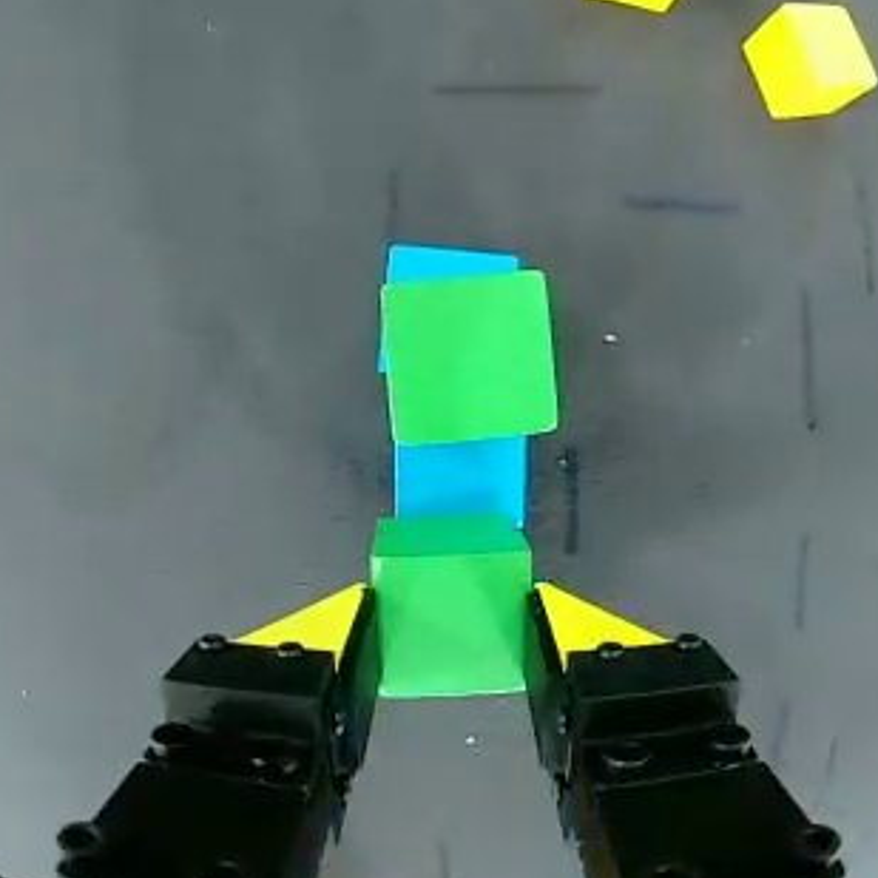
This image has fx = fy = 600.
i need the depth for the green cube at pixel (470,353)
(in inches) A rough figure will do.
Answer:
4 in
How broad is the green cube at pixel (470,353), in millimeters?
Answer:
29 mm
